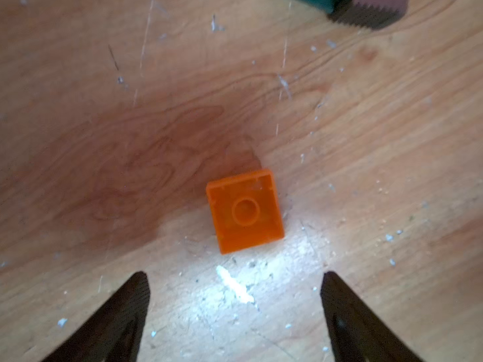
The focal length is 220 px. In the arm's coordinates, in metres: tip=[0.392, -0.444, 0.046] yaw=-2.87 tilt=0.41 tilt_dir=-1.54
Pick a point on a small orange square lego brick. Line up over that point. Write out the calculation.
Small orange square lego brick: pixel (245, 211)
Where the gripper would land: (229, 254)
Error right in the picture ≈ 0.007 m
Error up in the picture ≈ 0.025 m
Picture right, in the arm's axes = (cos(yaw), sin(yaw)) = (cos(-2.87), sin(-2.87)) = (-0.963, -0.268)
Picture up, in the arm's axes = (-sin(yaw), cos(yaw)) = (0.268, -0.963)
Move = error right × picture right + error up × picture up = 0.007 × (-0.963, -0.268) + 0.025 × (0.268, -0.963) = (0.000, -0.026) m
New position = tip + move = (0.392, -0.444) + (0.000, -0.026) = (0.392, -0.470) m
Length of the move = √(0.000² + (-0.026)²) = 0.026 m
Lined up already (within 0.02 m)? 0.026 ≥ 0.02, so no
